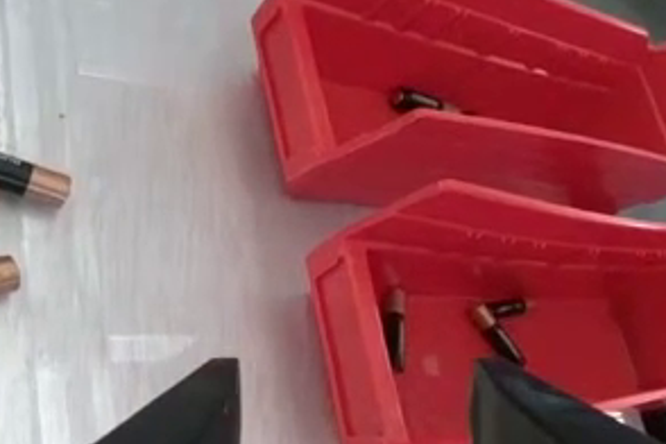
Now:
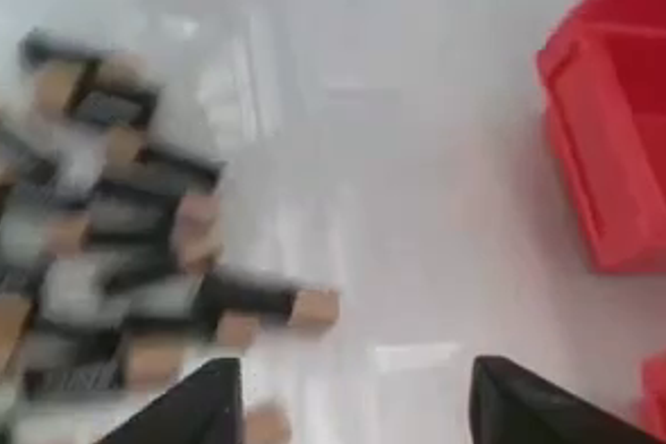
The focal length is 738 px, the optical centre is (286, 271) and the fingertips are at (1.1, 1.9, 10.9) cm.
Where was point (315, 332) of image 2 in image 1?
[48, 208]
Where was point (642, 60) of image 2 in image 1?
[331, 34]
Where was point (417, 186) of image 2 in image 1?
[147, 109]
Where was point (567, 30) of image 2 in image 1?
out of view
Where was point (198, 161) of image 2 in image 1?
out of view
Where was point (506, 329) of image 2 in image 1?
[212, 232]
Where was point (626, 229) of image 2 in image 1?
[305, 155]
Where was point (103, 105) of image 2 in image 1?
out of view
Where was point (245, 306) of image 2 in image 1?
out of view
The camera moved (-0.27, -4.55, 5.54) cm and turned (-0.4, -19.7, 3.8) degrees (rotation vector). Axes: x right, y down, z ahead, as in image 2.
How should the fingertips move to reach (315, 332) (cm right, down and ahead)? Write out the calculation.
Same point in image 1: (48, 208)
Lens distortion: small
Without the rotation = (48, 208) rotated by (0.4, 19.7, -3.8) degrees = (306, 213)
Shift in y = 213 - 332 = -119 px
Pixels from centre = 213 - 271 = -58 px
Depth = (focal length * move down - pixels from centre * move ahead) / shift = (738 * (-4.55) - (-58) * 5.54) / (-119) = (-3357.9 - (-321.32)) / (-119) = -3036.58 / (-119) = 25.5 cm
Right of the camera = (x - centre x) * depth / focal length = (315 - 286) * 25.5 / 738 = 1.0 cm
Down from the camera = (y - centre y) * depth / focal length = (332 - 271) * 25.5 / 738 = 2.1 cm
From the fingertips = (right, down, depth) - fingertips = (1.0, 2.1, 25.5) - (1.1, 1.9, 10.9) = (-0.1, 0.2, 14.6) cm
If I closed now, would that point be between the fingertips? no
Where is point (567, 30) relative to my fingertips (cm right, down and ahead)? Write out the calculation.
Same point in image 1: out of view, so can't triangulate
Depth ~ 28.3 cm
Right of the camera = (x - centre x) * depth / focal length = (567 - 286) * 28.3 / 738 = 10.8 cm
Down from the camera = (y - centre y) * depth / focal length = (30 - 271) * 28.3 / 738 = -9.2 cm
From the fingertips = (right, down, depth) - fingertips = (10.8, -9.2, 28.3) - (1.1, 1.9, 10.9) = (9.7, -11.1, 17.4) cm
If I closed now, would that point be between the fingertips? no
